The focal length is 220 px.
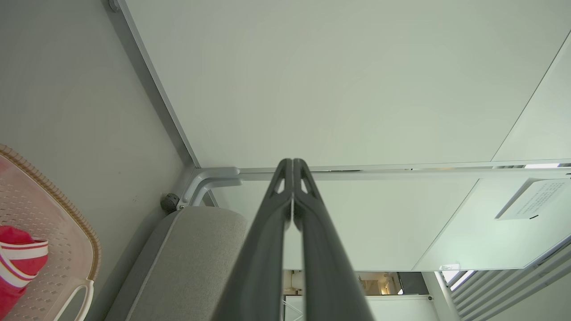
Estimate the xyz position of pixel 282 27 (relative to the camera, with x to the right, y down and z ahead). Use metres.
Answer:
(-0.008, -0.305, 0.524)

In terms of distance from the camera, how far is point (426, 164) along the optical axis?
786 millimetres

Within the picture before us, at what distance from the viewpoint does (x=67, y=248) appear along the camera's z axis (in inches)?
13.22

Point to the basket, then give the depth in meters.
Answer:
(67,223), 0.319 meters

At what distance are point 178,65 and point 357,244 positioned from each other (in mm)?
1159

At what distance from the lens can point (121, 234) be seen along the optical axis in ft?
1.855

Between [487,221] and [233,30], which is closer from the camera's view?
[233,30]

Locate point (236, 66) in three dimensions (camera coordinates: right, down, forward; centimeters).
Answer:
(-13.4, -23.7, 59.1)

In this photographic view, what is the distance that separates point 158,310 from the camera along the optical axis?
0.448 m

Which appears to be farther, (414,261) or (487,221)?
(414,261)

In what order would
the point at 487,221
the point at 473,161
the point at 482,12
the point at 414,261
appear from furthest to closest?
the point at 414,261 > the point at 487,221 > the point at 473,161 > the point at 482,12

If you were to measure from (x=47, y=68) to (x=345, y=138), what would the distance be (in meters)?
0.752

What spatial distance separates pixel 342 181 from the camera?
0.865 metres

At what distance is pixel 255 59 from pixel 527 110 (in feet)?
2.646

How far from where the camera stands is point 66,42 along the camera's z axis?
0.427m

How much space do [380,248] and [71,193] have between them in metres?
1.299

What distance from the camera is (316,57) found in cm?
56.6

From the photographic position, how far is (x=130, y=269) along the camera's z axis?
0.587 metres
